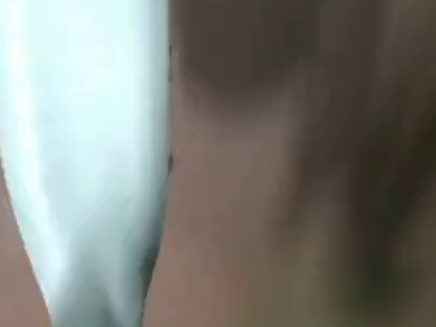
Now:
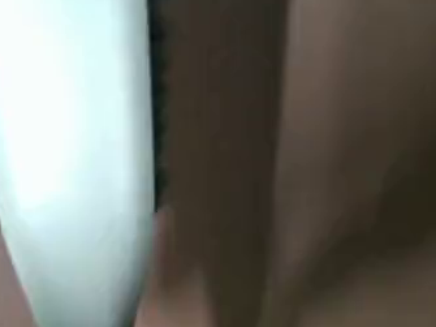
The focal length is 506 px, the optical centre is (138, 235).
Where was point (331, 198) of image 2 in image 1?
[414, 55]
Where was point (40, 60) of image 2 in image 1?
out of view
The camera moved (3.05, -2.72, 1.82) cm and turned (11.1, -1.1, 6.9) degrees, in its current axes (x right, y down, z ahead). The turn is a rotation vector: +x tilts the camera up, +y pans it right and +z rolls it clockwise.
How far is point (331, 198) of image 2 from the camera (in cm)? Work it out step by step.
Same point in image 1: (414, 55)
Lens distortion: small
Corrected for the turn = (414, 55) rotated by (-11.1, 1.1, -6.9) degrees = (395, 128)
Shift in y = 128 - 198 = -70 px
Pixels from centre = 128 - 235 = -107 px
Depth = (focal length * move down - pixels from centre * move ahead) / shift = (506 * (-2.72) - (-107) * 1.82) / (-70) = (-1376.32 - (-194.74)) / (-70) = -1181.58 / (-70) = 16.9 cm
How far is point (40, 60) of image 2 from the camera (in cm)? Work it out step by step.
Same point in image 1: out of view, so can't triangulate
Estimated depth ≈ 10.4 cm
